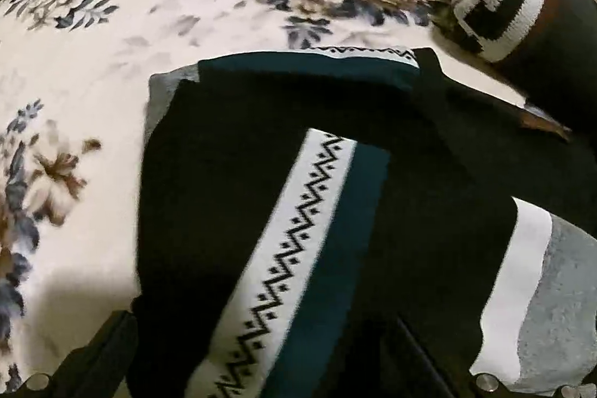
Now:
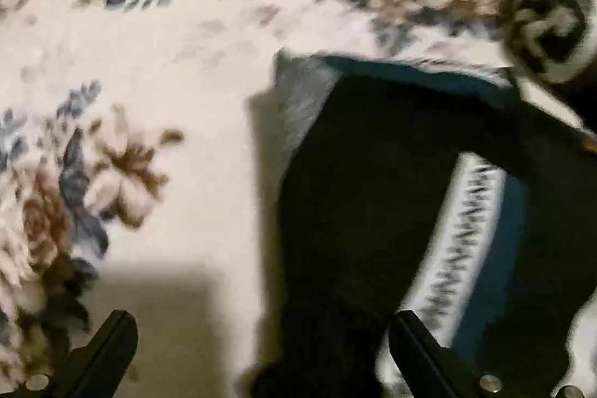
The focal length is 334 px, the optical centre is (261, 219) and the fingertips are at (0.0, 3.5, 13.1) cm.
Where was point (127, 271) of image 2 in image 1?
[52, 262]
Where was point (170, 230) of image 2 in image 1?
[84, 225]
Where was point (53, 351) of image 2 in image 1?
out of view
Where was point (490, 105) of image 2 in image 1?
[397, 86]
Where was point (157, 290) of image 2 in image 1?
[73, 278]
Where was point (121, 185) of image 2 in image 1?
[50, 189]
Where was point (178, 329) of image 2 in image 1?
[87, 313]
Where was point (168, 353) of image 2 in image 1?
[80, 332]
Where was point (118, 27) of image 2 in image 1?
[63, 47]
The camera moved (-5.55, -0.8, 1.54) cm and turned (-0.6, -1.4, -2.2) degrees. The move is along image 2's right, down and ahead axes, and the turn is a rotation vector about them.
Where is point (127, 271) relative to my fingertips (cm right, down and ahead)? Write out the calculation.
Match in image 1: (52, 262)
Lens distortion: too large to triangulate
Estimated depth ≈ 16.4 cm
Right of the camera ≈ -7.0 cm
Down from the camera ≈ 2.7 cm
Offset = (right, down, depth) - fingertips = (-7.0, 2.7, 16.4) - (0.0, 3.5, 13.1) = (-7.0, -0.8, 3.3) cm
Between the fingers? no
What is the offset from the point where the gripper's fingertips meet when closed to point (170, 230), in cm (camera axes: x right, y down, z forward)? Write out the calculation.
Match in image 1: (84, 225)
Lens distortion: too large to triangulate
Estimated depth ≈ 17.1 cm
Right of the camera = (x - centre x) * depth / focal length = (170 - 261) * 17.1 / 334 = -4.7 cm
Down from the camera = (y - centre y) * depth / focal length = (230 - 219) * 17.1 / 334 = 0.6 cm
Offset = (right, down, depth) - fingertips = (-4.7, 0.6, 17.1) - (0.0, 3.5, 13.1) = (-4.7, -2.9, 4.0) cm
Between the fingers? no
